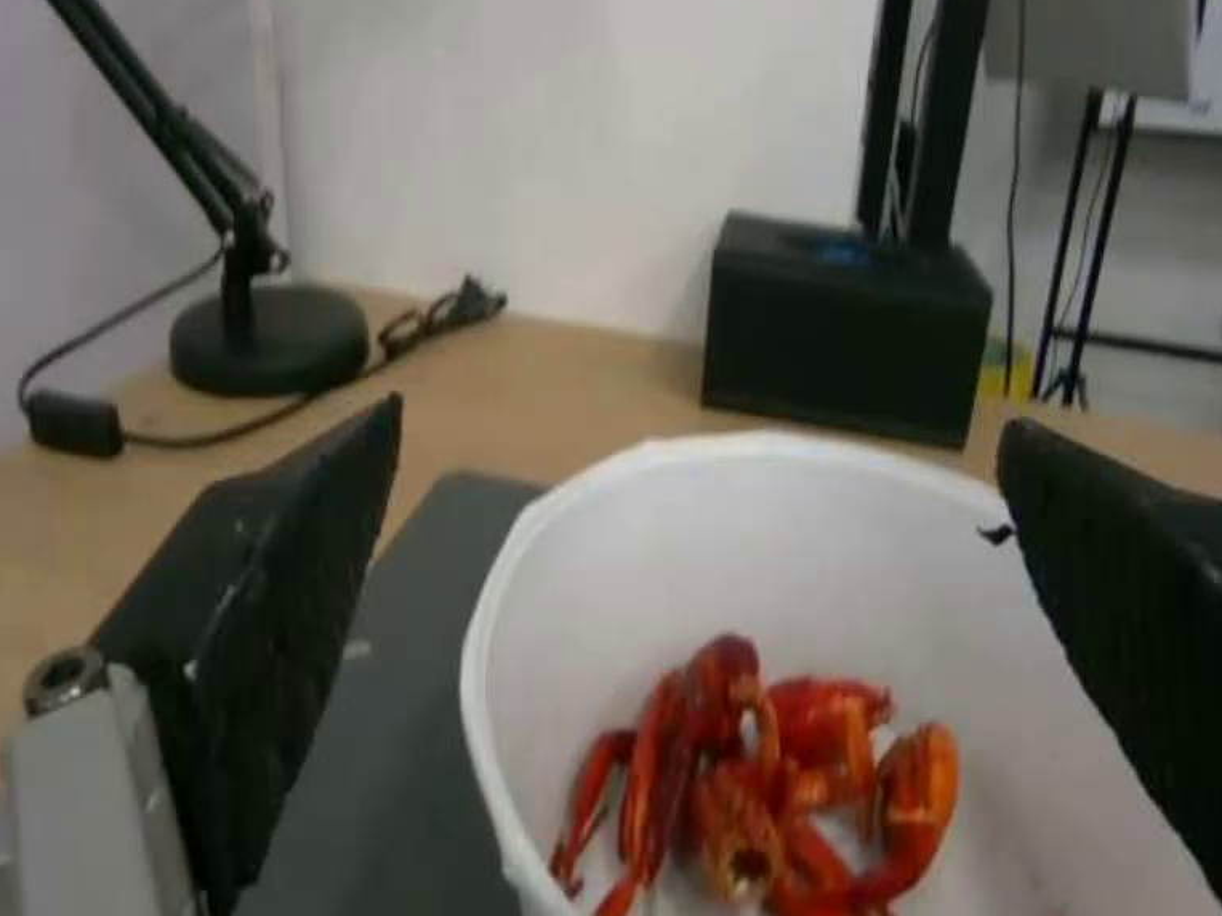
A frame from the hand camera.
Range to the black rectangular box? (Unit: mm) Measured from the camera, the black rectangular box is 568 mm away.
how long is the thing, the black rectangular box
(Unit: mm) The span of the black rectangular box along its longest direction is 199 mm.
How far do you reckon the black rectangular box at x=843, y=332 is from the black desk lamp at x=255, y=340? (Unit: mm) The distance from the black rectangular box at x=843, y=332 to the black desk lamp at x=255, y=340 is 437 mm.
